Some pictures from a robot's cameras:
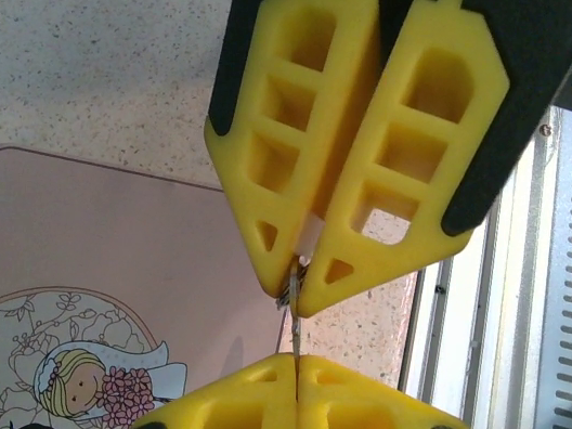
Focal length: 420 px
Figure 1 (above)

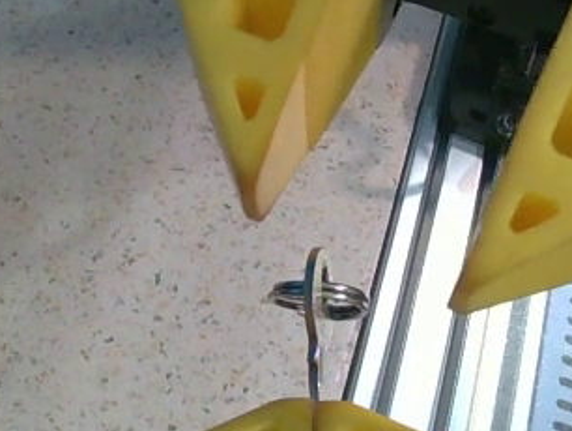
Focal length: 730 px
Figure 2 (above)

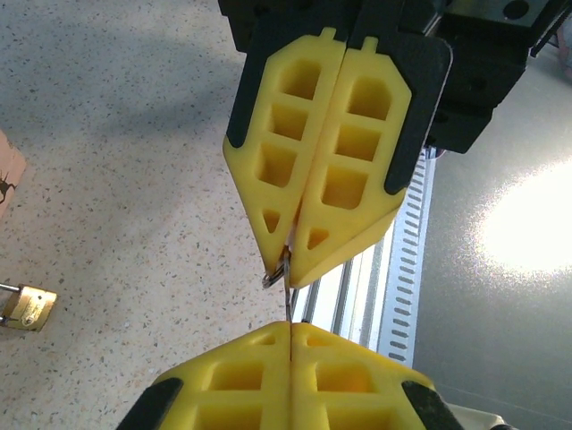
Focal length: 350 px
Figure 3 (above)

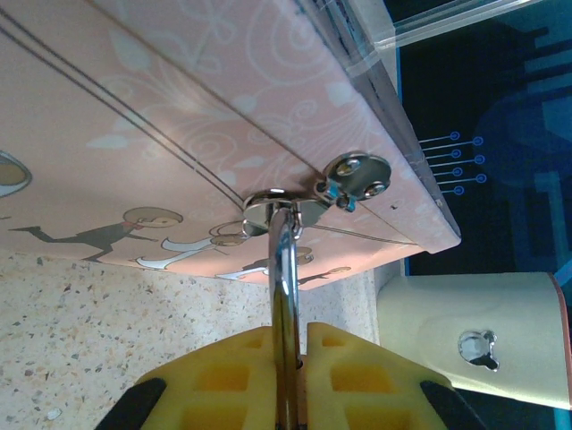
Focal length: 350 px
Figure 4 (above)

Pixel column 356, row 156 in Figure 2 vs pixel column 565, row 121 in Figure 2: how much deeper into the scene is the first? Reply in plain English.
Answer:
The depth of pixel column 356, row 156 in Figure 2 exceeds that of pixel column 565, row 121 in Figure 2 by 27.7 centimetres.
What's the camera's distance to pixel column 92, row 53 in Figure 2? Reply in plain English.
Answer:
In camera coordinates, pixel column 92, row 53 in Figure 2 has a depth of 36.2 centimetres.
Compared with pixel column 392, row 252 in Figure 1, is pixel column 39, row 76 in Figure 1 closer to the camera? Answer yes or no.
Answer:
no
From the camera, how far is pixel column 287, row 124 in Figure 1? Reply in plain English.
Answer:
Relative to the camera, pixel column 287, row 124 in Figure 1 sits at a depth of 9.0 centimetres.
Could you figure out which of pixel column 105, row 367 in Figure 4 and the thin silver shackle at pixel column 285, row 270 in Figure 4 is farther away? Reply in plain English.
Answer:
Looking at pixel column 105, row 367 in Figure 4 and the thin silver shackle at pixel column 285, row 270 in Figure 4, the one further back is pixel column 105, row 367 in Figure 4.
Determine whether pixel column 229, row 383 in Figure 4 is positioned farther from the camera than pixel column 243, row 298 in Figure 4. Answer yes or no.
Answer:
no
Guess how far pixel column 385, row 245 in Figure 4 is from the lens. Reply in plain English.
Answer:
Relative to the camera, pixel column 385, row 245 in Figure 4 sits at a depth of 13.9 centimetres.
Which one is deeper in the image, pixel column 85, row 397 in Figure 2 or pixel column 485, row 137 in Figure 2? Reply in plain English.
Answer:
Of pixel column 485, row 137 in Figure 2 and pixel column 85, row 397 in Figure 2, the one with the larger depth is pixel column 485, row 137 in Figure 2.
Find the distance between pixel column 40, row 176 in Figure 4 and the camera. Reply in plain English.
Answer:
The scene depth at pixel column 40, row 176 in Figure 4 is 6.9 centimetres.
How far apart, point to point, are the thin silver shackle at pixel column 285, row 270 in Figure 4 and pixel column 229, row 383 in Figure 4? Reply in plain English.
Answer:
Measured point to point, the thin silver shackle at pixel column 285, row 270 in Figure 4 and pixel column 229, row 383 in Figure 4 are 2.5 centimetres apart.
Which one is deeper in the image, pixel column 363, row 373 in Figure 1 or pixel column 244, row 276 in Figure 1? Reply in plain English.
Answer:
Comparing pixel column 244, row 276 in Figure 1 with pixel column 363, row 373 in Figure 1, the object at greater depth is pixel column 363, row 373 in Figure 1.
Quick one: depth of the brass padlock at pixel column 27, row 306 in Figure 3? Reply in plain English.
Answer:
The depth of the brass padlock at pixel column 27, row 306 in Figure 3 is 24.7 centimetres.
